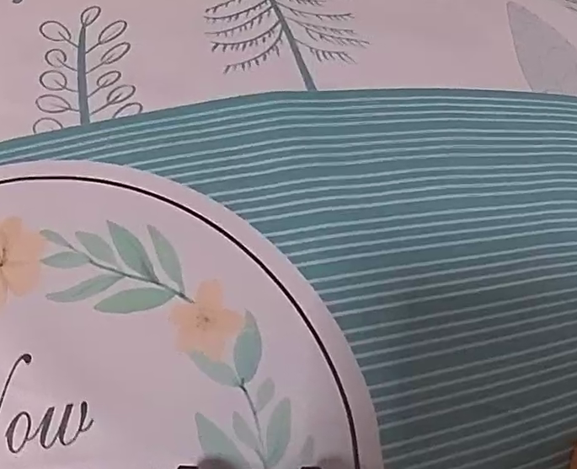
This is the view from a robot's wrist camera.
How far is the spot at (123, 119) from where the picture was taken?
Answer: 174 millimeters.
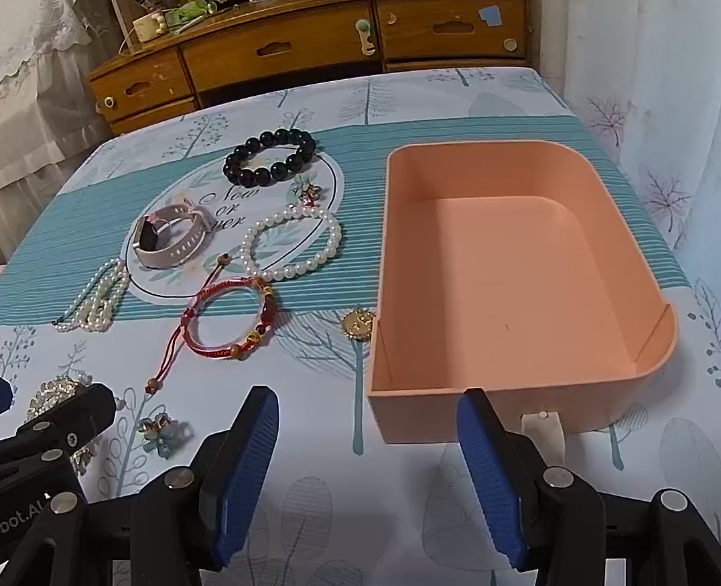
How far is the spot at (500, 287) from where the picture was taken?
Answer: 226 millimeters.
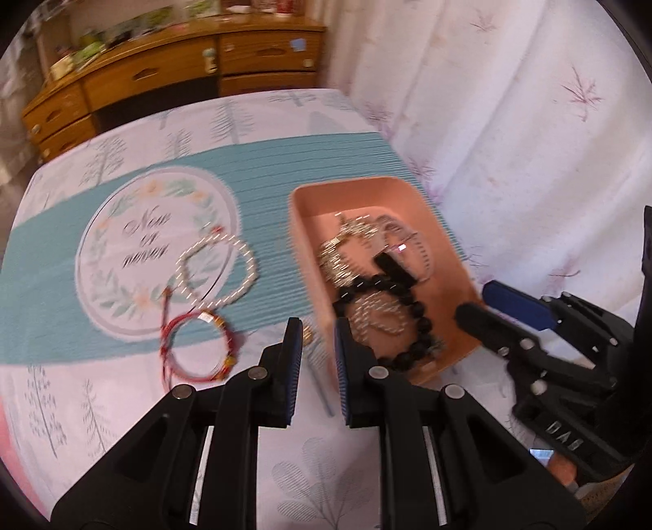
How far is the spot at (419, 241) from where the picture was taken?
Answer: 241 millimeters.
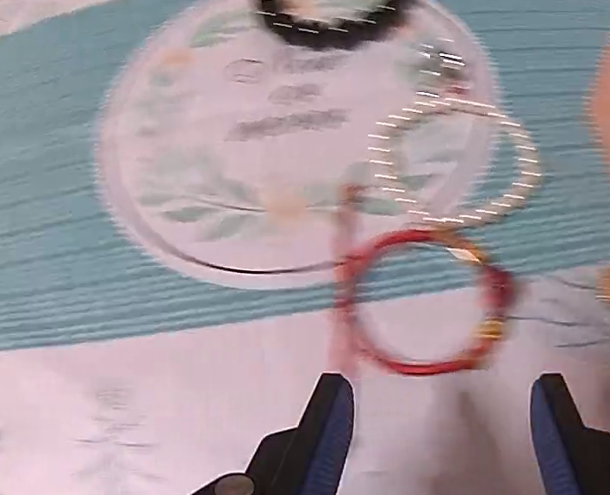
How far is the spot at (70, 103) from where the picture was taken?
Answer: 282 millimeters.
